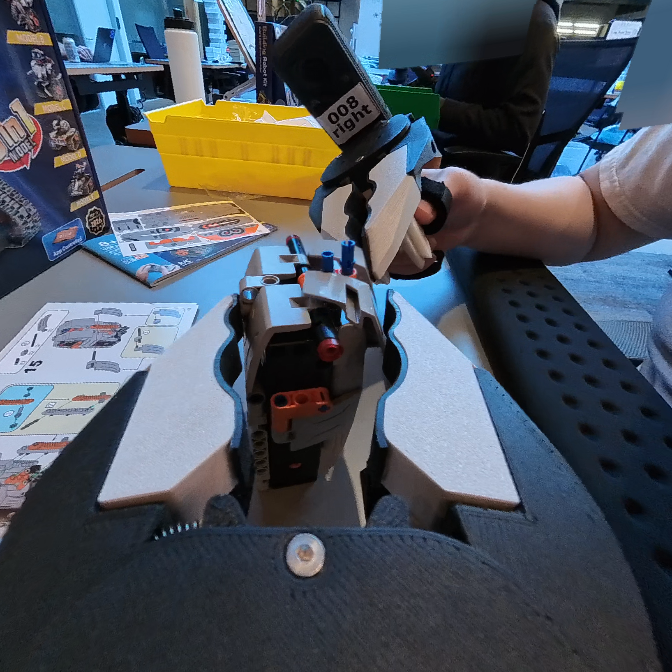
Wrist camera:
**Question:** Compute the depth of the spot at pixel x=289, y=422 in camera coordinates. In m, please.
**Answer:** The spot at pixel x=289, y=422 sits about 0.126 metres away.

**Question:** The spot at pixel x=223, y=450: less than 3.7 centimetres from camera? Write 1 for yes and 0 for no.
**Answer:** 0

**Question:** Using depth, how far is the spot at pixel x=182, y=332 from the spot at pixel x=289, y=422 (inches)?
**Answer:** Best guess: 6.8 inches.

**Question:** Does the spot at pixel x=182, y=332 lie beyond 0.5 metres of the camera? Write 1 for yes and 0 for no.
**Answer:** 0

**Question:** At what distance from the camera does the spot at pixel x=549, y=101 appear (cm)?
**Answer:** Roughly 113.1 centimetres from the viewpoint.

